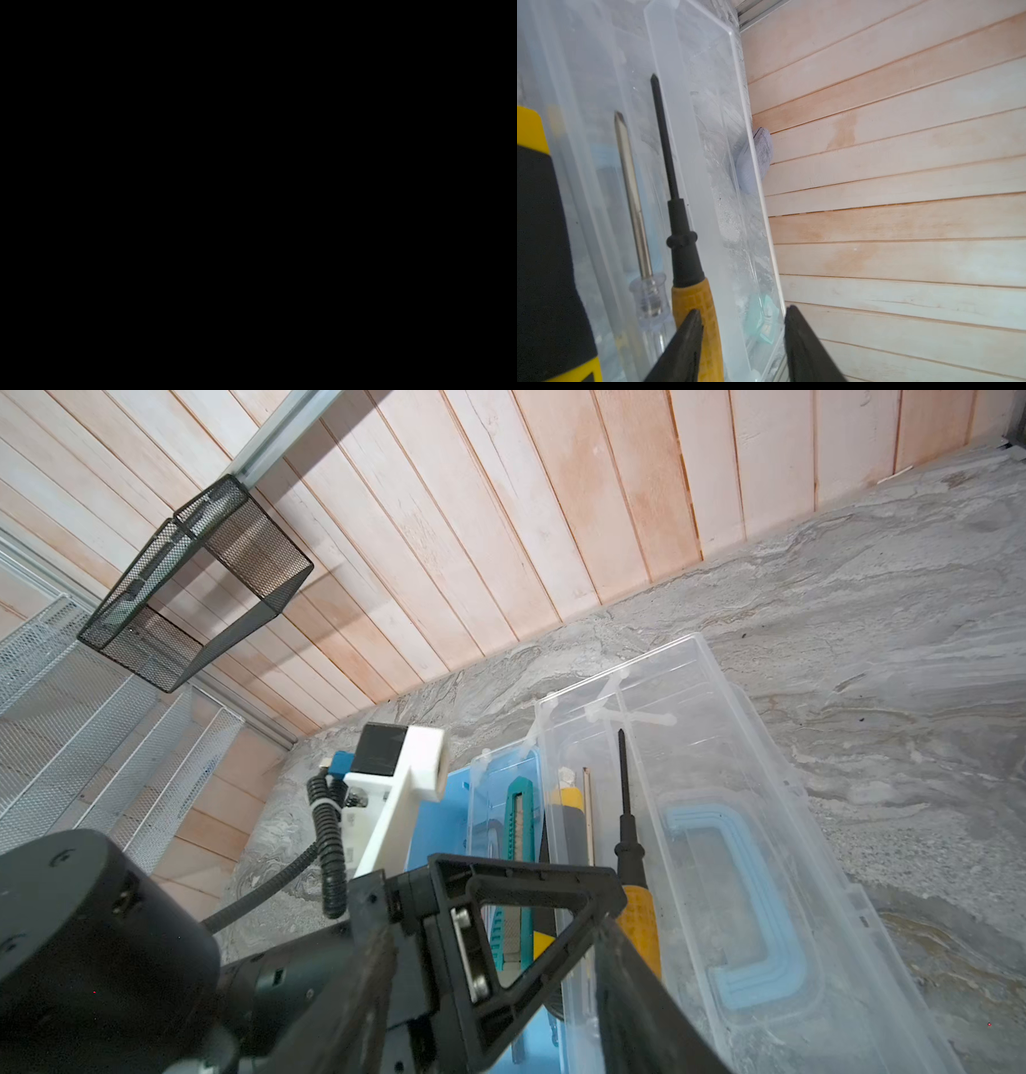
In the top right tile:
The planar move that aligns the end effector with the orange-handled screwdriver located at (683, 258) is 1 inch to the left and 0 inches up.
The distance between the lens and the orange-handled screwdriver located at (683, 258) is 4 inches.
